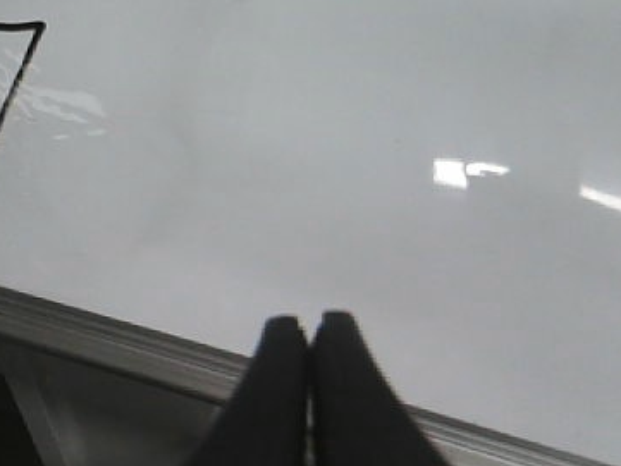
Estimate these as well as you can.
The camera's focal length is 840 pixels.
depth reading for point [499, 91]: 280mm
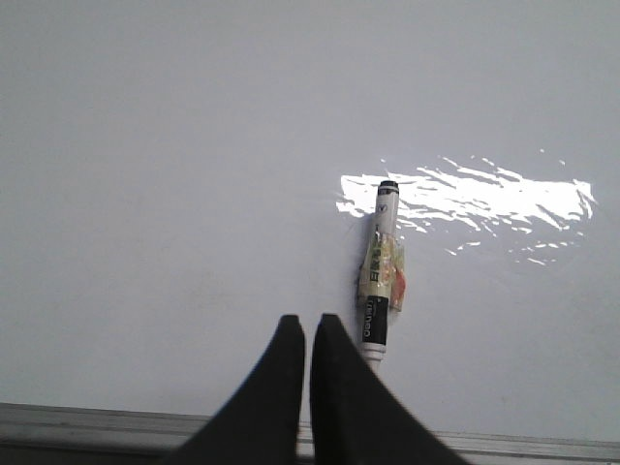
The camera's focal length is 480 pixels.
depth reading for point [180, 53]: 393mm
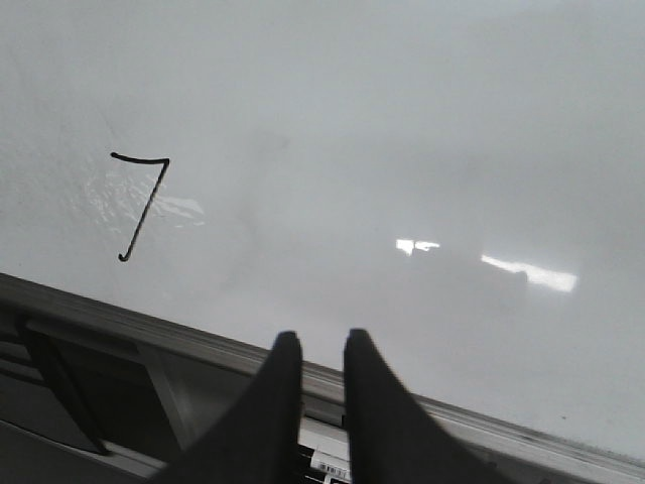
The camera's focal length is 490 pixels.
depth reading for point [230, 254]: 320mm
